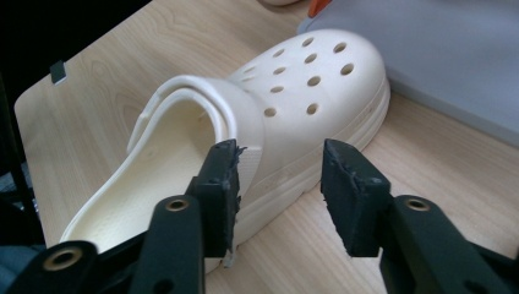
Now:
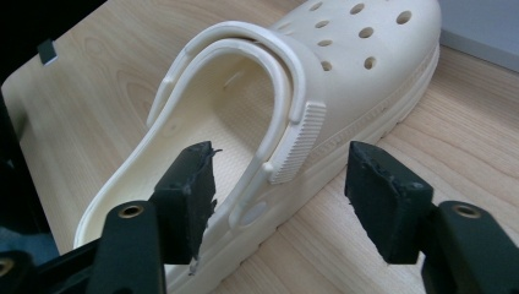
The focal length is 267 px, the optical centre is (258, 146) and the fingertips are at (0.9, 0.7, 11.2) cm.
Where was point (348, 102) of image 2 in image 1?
[289, 142]
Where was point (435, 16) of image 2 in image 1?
[375, 68]
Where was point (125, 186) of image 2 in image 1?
[107, 202]
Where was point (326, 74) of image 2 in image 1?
[266, 120]
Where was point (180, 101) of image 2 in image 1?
[154, 133]
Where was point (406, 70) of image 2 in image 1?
[346, 116]
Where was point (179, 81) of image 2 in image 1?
[152, 117]
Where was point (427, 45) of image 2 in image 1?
[368, 94]
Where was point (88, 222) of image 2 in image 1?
[71, 232]
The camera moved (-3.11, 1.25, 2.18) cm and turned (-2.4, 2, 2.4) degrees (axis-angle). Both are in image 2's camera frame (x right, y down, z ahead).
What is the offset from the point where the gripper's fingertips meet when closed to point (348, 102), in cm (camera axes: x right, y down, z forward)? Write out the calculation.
Match in image 1: (289, 142)
Lens distortion: small
Without the rotation = (289, 142) rotated by (2.4, -2, -2.4) degrees = (279, 130)
Parallax in x = 279 - 348 = -69 px
Pixels from centre = 279 - 258 = 21 px
Depth = (focal length * move right - pixels from centre * move ahead) / parallax = (267 * (-3.11) - 21 * 2.18) / (-69) = (-830.37 - 45.78) / (-69) = -876.15 / (-69) = 12.7 cm
Right of the camera = (x - centre x) * depth / focal length = (348 - 258) * 12.7 / 267 = 4.3 cm
Down from the camera = (y - centre y) * depth / focal length = (102 - 146) * 12.7 / 267 = -2.1 cm
From the fingertips = (right, down, depth) - fingertips = (4.3, -2.1, 12.7) - (0.9, 0.7, 11.2) = (3.4, -2.8, 1.5) cm
If I closed now, would that point be between the fingertips? no
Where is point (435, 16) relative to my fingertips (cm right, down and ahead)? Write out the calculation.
Match in image 1: (375, 68)
Lens distortion: small
Without the rotation = (375, 68) rotated by (2.4, -2, -2.4) degrees = (362, 52)
Parallax in x = 362 - 435 = -73 px
Pixels from centre = 362 - 258 = 104 px
Depth = (focal length * move right - pixels from centre * move ahead) / parallax = (267 * (-3.11) - 104 * 2.18) / (-73) = (-830.37 - 226.72) / (-73) = -1057.09 / (-73) = 14.5 cm
Right of the camera: about 9.7 cm
Down from the camera: about -7.2 cm
From the fingertips = (right, down, depth) - fingertips = (9.7, -7.2, 14.5) - (0.9, 0.7, 11.2) = (8.8, -7.9, 3.3) cm
If I closed now, would that point be between the fingertips? no
